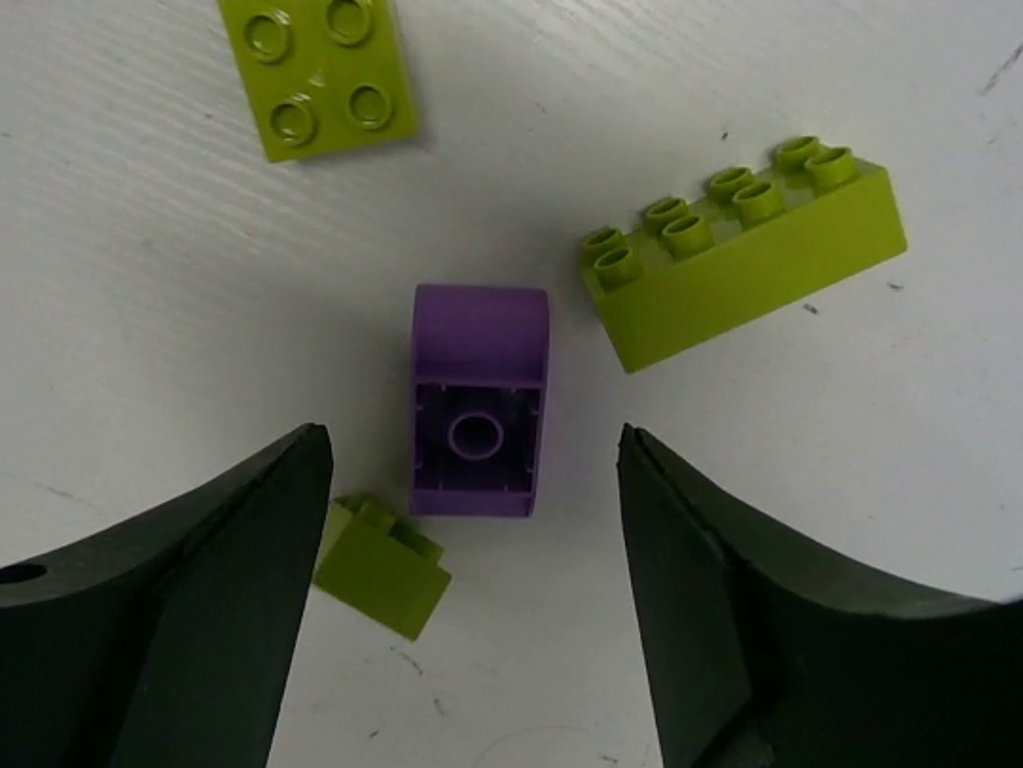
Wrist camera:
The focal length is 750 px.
Could you check which is nearer to the camera, the flat yellow-green brick at 305,27 or the loose purple brick at 478,401?

The flat yellow-green brick.

For this image, determine the depth of the long yellow-green brick at 745,266. Give it in inches.

6 in.

